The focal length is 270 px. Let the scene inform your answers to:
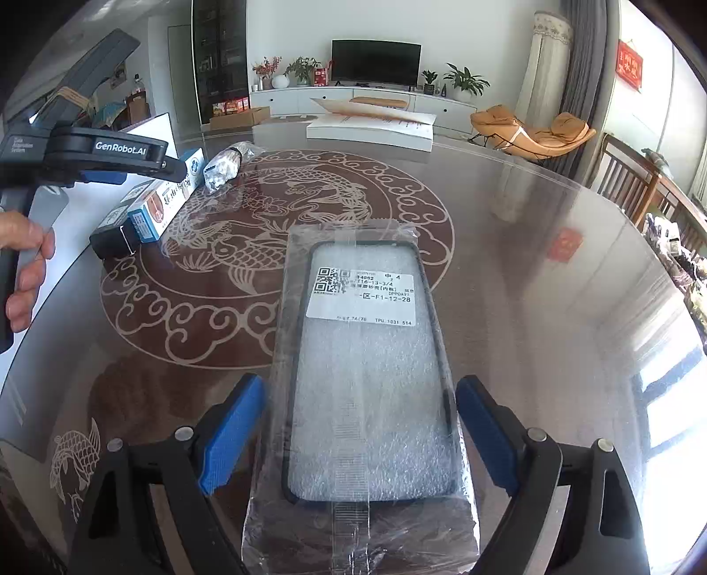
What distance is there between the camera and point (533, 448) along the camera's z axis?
61mm

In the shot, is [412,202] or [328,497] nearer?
[328,497]

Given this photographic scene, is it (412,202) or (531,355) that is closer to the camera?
(531,355)

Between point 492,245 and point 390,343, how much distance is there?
15.2 cm

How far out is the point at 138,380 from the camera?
0.122m

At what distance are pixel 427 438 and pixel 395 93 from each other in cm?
286.6

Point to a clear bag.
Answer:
[367, 376]

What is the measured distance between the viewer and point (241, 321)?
15.5 cm

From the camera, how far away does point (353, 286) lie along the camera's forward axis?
15.9 cm

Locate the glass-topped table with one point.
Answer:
(530, 287)

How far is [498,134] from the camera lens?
140.3cm

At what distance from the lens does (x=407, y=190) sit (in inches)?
10.60

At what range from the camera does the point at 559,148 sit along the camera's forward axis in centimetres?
132.7

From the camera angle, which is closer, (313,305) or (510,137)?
(313,305)

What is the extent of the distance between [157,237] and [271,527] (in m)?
0.256

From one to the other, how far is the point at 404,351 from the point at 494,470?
0.072 meters

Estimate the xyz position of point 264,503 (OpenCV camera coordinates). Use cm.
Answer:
(-3.7, 7.9, 8.2)

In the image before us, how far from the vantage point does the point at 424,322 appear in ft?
0.465

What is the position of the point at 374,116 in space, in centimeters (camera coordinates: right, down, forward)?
(3.1, -34.5, 41.5)
